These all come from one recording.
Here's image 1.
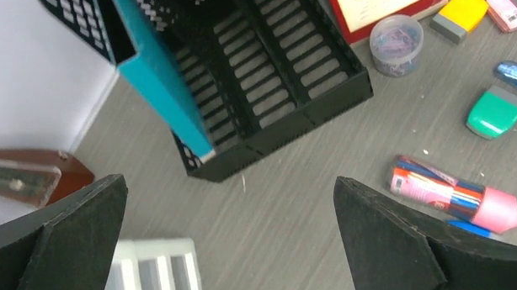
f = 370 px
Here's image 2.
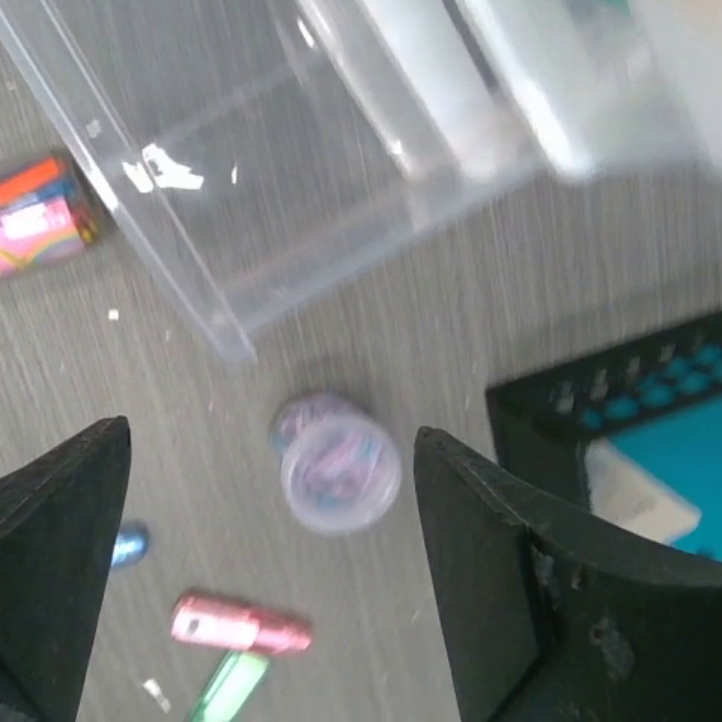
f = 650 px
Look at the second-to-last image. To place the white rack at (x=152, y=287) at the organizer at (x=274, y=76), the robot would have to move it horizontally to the right in the image.
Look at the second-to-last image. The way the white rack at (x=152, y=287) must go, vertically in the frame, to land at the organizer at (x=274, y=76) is up.
